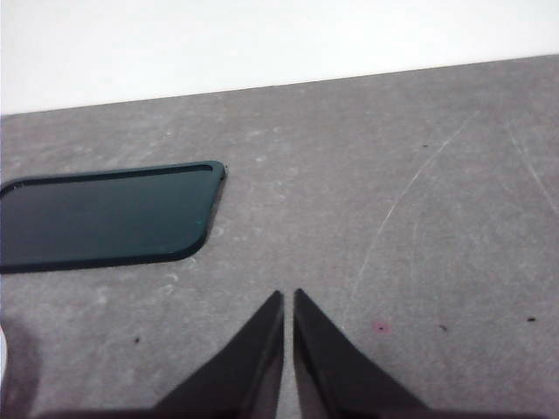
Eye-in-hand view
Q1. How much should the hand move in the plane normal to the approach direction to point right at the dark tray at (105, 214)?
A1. left: 7.1 inches, then down: 3.0 inches

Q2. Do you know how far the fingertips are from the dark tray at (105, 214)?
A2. approx. 12.8 inches

